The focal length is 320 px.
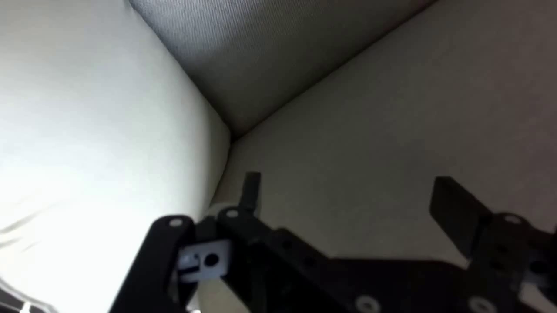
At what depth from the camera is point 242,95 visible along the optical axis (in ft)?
1.236

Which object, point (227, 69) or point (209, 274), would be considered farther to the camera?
point (227, 69)

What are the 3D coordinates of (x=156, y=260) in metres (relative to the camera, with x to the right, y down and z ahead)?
(-0.035, 0.029, 0.090)

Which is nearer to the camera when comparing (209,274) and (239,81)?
(209,274)

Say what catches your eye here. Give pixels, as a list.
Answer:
- white pillow [100, 144]

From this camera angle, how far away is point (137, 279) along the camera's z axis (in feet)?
0.273

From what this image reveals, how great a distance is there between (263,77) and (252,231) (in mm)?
282

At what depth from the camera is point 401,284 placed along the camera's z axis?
0.086 metres

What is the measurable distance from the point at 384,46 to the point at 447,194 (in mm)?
214

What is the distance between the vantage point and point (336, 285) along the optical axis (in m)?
0.074

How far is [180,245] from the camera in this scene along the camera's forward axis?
9.8 cm

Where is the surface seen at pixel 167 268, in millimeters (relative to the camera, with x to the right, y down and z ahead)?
(-31, 31, 87)

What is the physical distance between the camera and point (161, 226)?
0.347 ft

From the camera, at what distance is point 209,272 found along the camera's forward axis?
0.116 meters

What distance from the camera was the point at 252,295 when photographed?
101 mm

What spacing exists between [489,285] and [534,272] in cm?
5.7

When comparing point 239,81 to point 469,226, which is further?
point 239,81

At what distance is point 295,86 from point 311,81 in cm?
1.9
